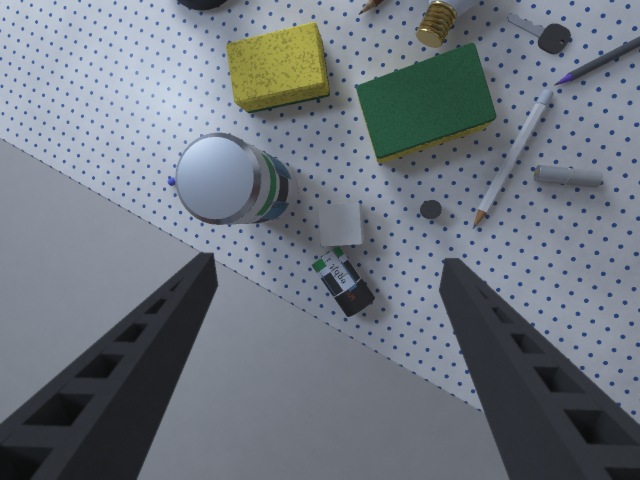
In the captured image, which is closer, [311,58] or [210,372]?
[311,58]

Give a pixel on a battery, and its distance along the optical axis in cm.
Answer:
(343, 281), 34.1 cm

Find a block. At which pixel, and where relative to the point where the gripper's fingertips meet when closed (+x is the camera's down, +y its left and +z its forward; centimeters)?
(341, 224), offset (-2.4, -1.7, 21.7)

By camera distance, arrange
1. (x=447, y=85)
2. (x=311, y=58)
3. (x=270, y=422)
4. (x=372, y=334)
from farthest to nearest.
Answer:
(x=270, y=422), (x=372, y=334), (x=311, y=58), (x=447, y=85)

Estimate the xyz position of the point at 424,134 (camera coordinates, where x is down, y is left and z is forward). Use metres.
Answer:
(-0.090, -0.089, 0.317)

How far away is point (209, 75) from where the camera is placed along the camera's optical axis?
0.387 metres

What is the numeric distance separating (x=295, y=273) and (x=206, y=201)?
0.474 ft

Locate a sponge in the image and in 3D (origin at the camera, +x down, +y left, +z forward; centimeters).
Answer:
[426, 103], at (-11.6, -9.1, 31.5)

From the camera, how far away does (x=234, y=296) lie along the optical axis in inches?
50.43

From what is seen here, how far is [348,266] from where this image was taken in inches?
13.67

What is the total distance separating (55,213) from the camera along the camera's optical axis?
4.551ft

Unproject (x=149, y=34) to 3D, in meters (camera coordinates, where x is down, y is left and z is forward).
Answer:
(-0.220, 0.182, 0.396)

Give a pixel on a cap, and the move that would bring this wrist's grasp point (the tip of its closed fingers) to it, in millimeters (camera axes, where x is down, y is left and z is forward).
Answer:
(430,209), offset (-38, -97, 216)

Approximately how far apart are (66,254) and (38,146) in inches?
45.60

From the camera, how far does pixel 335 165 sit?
36.9 centimetres

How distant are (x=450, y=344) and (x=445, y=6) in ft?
0.987

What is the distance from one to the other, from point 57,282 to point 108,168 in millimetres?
1269

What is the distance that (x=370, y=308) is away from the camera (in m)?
0.371

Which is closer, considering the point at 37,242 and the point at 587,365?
the point at 587,365

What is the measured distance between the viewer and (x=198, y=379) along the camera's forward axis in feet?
4.341

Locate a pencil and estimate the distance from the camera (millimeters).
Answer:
[513, 154], 332 millimeters

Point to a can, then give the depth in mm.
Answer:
(233, 182), 261 mm

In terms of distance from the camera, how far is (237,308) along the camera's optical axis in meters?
1.282
